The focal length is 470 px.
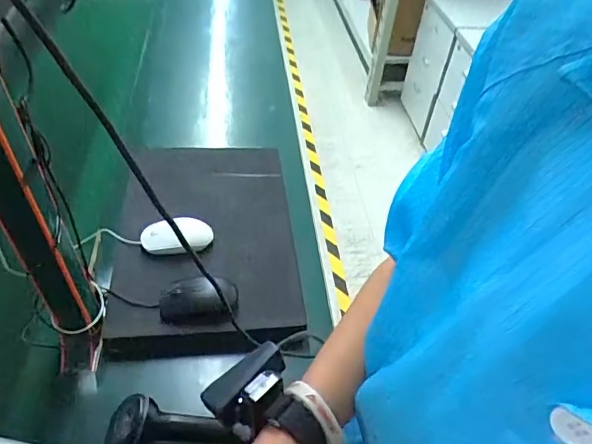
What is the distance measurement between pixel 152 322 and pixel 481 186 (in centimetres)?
52.1

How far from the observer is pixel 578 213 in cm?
20.4

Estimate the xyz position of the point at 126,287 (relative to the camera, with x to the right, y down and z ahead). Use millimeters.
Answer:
(-248, 96, 683)

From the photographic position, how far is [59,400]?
23.85 inches

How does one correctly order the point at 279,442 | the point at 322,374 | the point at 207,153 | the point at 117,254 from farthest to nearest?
the point at 207,153 > the point at 117,254 > the point at 322,374 > the point at 279,442

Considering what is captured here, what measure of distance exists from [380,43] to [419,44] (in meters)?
0.19

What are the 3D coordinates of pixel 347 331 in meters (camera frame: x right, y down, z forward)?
(0.044, 0.093, 0.396)

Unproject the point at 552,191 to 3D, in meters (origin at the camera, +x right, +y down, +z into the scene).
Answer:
(0.123, -0.015, 0.224)

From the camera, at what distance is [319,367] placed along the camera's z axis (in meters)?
0.38

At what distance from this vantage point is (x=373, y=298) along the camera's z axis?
42.0 cm

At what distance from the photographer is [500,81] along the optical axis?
24.8cm

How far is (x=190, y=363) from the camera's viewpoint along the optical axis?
2.204ft

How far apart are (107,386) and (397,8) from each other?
2.17m

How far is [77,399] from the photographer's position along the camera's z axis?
0.61 meters

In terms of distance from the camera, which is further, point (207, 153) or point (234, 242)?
point (207, 153)

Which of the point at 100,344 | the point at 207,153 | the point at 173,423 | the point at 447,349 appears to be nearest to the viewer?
the point at 447,349

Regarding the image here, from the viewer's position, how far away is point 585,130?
207 mm

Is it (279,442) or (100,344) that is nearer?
(279,442)

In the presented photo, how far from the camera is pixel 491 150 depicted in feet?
0.84

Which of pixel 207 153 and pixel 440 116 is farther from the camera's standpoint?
pixel 440 116

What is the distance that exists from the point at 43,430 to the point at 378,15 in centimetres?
218.7

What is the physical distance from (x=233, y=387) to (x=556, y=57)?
1.002 feet

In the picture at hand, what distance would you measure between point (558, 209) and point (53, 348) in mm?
611
